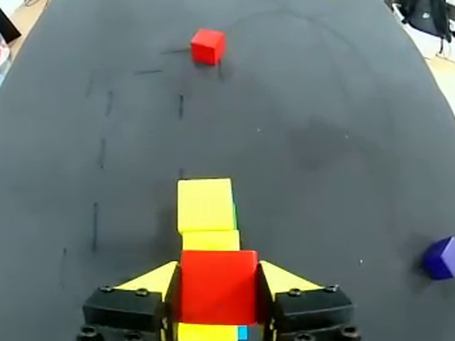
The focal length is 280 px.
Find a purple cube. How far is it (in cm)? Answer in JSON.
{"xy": [445, 259], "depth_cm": 18.0}
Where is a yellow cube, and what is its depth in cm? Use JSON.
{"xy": [207, 207], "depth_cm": 15.1}
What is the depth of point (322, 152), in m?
0.266
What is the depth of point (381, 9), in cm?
39.7
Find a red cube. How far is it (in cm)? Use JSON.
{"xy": [209, 43], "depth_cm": 29.4}
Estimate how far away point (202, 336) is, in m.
0.119
